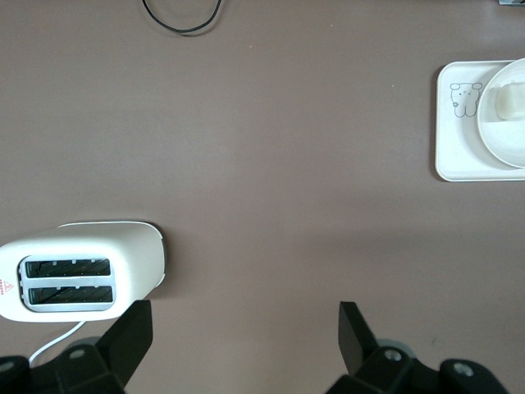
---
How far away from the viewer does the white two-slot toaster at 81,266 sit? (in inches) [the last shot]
Roughly 19.6 inches from the viewpoint.

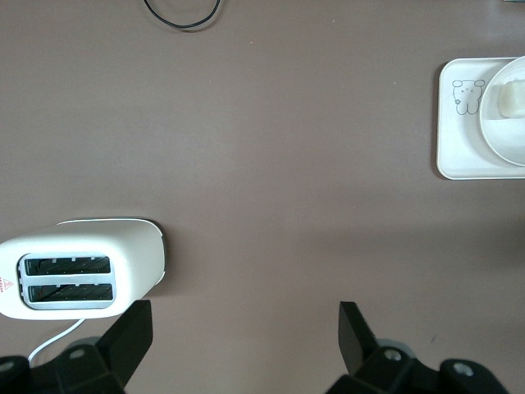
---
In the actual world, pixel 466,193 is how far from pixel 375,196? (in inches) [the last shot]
They're about 7.0 inches apart.

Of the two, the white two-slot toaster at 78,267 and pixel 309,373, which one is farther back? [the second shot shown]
I'd go with pixel 309,373.

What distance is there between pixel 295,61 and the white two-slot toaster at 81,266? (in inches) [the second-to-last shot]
roughly 20.3 inches

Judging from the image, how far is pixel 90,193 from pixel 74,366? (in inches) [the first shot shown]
It comes to 23.5 inches.

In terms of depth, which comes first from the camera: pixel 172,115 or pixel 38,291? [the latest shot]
Pixel 38,291 is nearer the lens.

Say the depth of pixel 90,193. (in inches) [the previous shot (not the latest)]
24.5 inches, roughly.

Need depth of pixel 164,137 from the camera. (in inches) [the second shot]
That's 23.9 inches.

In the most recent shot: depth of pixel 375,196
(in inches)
Close to 24.2 inches.

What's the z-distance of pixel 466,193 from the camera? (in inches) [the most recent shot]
Looks like 24.1 inches.

